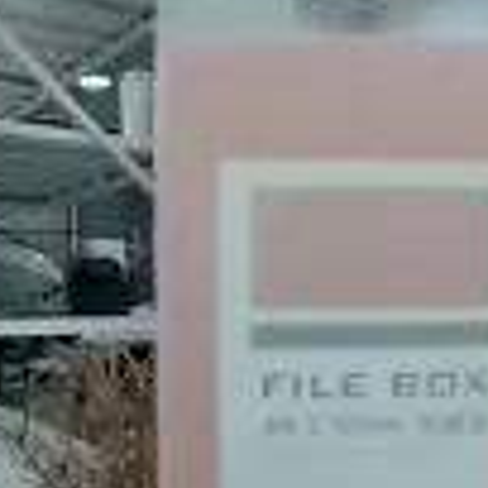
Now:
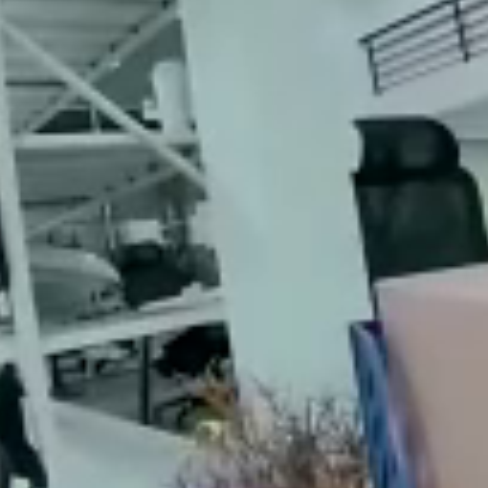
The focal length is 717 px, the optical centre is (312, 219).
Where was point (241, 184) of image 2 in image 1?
[188, 199]
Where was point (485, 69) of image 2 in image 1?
hidden
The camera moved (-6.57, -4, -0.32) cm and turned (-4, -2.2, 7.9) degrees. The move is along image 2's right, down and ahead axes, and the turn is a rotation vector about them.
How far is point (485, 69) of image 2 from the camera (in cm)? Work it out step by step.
Match in image 1: hidden, so can't triangulate
Depth ~ 665.0 cm
